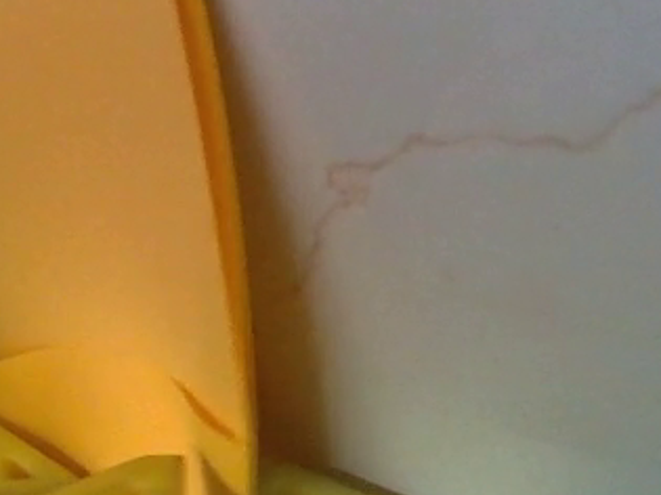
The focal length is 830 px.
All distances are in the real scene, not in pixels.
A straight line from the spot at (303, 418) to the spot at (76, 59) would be 46 mm long.
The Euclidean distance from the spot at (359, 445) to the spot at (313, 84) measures 38 mm.
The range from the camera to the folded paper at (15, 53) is 94 mm.
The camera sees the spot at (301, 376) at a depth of 87 mm.
